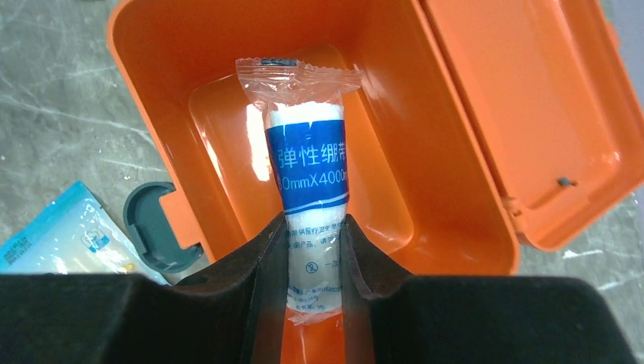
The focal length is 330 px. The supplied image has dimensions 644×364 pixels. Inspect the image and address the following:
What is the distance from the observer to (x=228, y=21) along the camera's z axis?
0.204 meters

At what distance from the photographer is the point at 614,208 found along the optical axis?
34.7 centimetres

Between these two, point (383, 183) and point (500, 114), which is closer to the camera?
point (500, 114)

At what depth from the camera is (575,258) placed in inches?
13.25

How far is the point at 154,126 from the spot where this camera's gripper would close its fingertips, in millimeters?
90

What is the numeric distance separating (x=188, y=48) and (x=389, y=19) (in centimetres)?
13.2

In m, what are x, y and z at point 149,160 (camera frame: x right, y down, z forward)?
(-0.147, -0.017, 0.272)

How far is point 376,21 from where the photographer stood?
224mm

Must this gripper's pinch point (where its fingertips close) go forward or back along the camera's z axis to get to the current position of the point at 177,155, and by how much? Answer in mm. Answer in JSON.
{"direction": "forward", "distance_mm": 26}

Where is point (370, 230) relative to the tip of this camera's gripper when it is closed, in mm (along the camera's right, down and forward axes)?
(44, 26, 149)

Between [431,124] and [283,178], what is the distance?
0.130 meters

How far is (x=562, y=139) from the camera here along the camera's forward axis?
0.251 metres

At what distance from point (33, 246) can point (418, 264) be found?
0.300 meters

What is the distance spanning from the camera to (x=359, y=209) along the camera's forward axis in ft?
0.977

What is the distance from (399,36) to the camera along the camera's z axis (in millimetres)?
207

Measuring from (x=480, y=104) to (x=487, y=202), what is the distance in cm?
5.9

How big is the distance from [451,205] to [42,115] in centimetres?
32.5

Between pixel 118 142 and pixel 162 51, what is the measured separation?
109 millimetres

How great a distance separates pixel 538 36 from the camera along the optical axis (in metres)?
0.255

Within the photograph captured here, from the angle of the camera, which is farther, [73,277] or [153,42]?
[153,42]

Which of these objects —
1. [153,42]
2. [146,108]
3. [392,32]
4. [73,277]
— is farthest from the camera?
[392,32]

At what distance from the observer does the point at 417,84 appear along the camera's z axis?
21.3cm

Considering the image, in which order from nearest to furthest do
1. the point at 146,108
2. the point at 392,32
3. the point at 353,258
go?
the point at 353,258 → the point at 146,108 → the point at 392,32

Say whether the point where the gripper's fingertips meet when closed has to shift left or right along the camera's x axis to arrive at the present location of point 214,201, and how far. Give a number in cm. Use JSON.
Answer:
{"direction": "left", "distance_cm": 7.5}

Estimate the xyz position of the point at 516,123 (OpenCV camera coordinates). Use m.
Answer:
(0.137, -0.042, 0.239)

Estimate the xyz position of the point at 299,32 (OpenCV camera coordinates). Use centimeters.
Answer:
(-2.2, -11.5, 25.5)

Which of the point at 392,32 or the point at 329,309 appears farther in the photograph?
the point at 392,32
